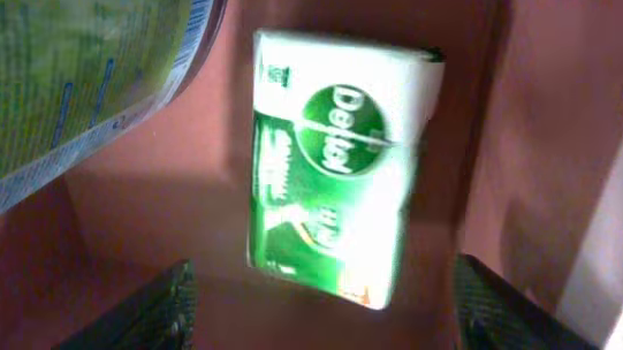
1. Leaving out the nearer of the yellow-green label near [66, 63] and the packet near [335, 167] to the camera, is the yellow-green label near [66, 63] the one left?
No.
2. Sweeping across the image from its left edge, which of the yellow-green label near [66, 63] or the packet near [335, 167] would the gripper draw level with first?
The yellow-green label.
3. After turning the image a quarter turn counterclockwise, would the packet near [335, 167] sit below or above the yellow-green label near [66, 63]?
Above.
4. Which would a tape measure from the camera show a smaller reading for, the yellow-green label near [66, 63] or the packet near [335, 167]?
The yellow-green label.
